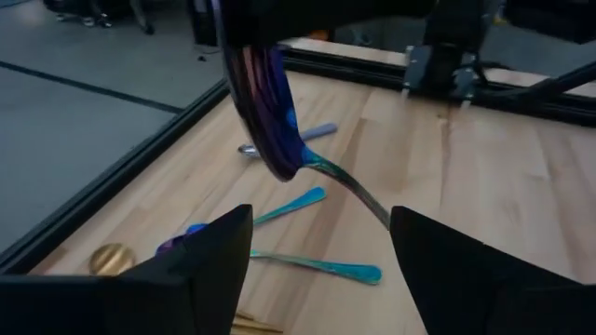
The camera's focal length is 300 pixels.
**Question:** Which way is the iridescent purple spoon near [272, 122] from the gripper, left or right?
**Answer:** Left

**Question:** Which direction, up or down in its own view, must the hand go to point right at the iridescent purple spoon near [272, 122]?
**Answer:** Up

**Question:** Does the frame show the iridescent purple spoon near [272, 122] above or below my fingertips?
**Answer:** Above

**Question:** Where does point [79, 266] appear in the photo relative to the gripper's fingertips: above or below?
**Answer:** Below

